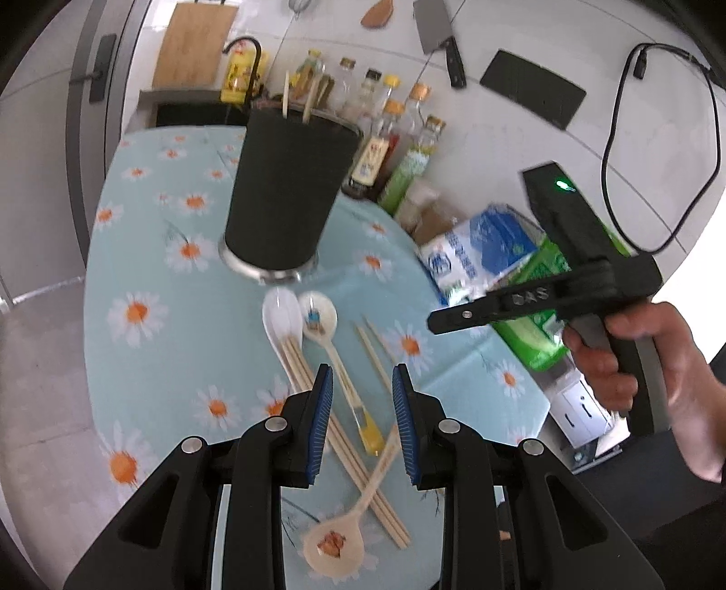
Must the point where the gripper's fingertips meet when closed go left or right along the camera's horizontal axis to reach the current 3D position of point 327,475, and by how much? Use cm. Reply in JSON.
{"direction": "left", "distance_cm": 2.7}

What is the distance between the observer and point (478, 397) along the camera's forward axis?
28.9 cm

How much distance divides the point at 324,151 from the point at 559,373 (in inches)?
17.89

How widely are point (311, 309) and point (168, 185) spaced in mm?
308

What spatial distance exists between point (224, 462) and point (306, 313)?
20.6cm

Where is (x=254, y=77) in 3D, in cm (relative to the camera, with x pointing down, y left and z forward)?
(-81.4, 39.8, 70.4)

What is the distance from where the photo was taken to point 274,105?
212mm

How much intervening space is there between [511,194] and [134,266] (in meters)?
0.523

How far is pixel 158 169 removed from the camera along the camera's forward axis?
336 millimetres

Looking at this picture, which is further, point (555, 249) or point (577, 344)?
point (555, 249)

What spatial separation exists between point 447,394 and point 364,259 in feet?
0.674

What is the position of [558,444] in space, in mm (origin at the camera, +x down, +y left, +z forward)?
(976, -1345, 1418)

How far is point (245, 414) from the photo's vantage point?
18.3 cm

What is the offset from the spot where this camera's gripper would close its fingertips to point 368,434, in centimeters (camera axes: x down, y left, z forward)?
(6.8, -0.3, 7.3)

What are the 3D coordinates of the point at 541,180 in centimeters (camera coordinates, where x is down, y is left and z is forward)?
(-7.8, -11.1, 13.8)

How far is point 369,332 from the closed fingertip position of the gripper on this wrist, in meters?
0.161

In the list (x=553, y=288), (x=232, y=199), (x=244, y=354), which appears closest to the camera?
(x=553, y=288)

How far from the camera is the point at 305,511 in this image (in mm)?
151

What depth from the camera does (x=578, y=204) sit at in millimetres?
125

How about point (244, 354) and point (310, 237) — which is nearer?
point (244, 354)

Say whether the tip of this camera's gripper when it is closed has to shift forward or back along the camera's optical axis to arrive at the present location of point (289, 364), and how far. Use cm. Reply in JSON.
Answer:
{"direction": "forward", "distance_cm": 8.7}

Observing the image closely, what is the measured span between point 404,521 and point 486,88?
599mm

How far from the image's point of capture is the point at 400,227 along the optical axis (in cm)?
47.6

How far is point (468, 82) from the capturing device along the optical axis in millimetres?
365

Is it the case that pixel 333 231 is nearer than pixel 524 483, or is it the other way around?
pixel 524 483

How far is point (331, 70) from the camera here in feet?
1.540

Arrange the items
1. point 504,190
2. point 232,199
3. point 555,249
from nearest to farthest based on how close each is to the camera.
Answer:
point 232,199, point 555,249, point 504,190
